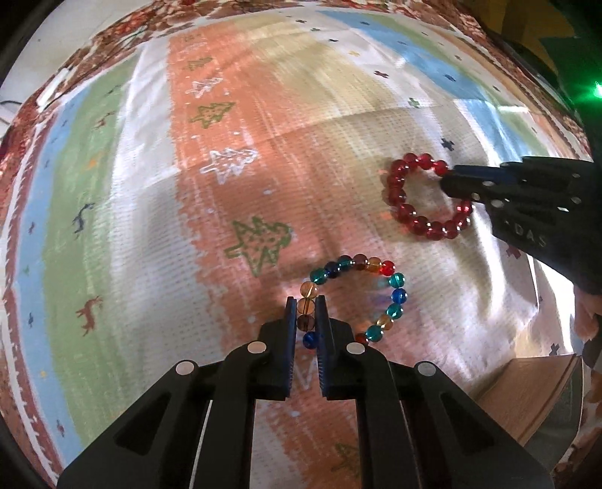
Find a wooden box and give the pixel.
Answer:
(527, 394)

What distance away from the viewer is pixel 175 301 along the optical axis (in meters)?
0.119

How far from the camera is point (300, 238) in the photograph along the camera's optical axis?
0.139 metres

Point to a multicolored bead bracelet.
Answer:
(396, 296)

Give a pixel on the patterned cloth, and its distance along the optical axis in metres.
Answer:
(151, 226), 0.133 metres

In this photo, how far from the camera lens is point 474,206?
152mm

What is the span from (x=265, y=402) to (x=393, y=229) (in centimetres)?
13.1

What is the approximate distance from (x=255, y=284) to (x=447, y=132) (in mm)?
221

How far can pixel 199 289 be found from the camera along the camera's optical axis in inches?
4.85

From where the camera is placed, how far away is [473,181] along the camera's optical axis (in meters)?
0.118

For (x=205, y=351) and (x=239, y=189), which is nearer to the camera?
(x=205, y=351)

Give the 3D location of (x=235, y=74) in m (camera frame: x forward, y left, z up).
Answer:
(0.194, 0.077, 0.192)

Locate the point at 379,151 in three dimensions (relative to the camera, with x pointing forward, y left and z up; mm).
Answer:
(162, -58, 76)

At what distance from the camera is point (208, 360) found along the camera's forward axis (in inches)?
4.34

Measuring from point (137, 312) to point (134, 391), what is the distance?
54 millimetres

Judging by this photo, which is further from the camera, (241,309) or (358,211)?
(358,211)

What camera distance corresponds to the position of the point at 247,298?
0.409 ft

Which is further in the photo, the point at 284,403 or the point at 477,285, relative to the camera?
the point at 477,285

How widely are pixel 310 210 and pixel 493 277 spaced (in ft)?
0.492

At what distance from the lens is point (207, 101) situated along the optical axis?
0.583 feet

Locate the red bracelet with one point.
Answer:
(399,203)
